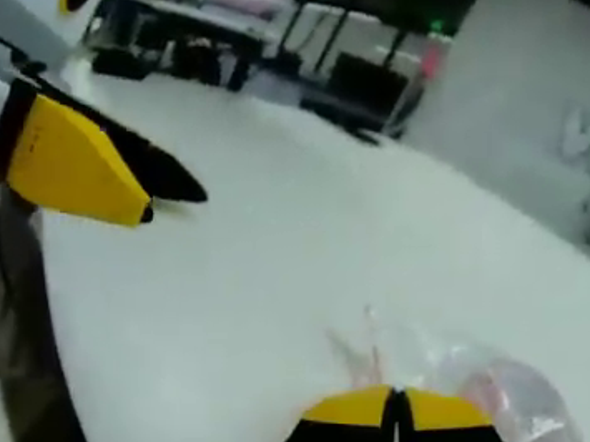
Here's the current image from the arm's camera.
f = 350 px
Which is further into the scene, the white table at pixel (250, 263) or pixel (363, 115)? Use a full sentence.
Of the white table at pixel (250, 263) and pixel (363, 115), the camera is farther from pixel (363, 115).

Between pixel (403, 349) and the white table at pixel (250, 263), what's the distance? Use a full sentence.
The distance of pixel (403, 349) from the white table at pixel (250, 263) is about 9 cm.

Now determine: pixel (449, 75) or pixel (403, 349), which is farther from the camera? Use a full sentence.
Between pixel (449, 75) and pixel (403, 349), the one lying at greater depth is pixel (449, 75).

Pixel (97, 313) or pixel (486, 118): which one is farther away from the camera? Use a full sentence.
Depth comparison of pixel (97, 313) and pixel (486, 118): the farther is pixel (486, 118).

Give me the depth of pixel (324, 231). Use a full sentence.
The distance between the camera and pixel (324, 231) comes out to 27 cm.

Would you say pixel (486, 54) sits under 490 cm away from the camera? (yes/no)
Yes

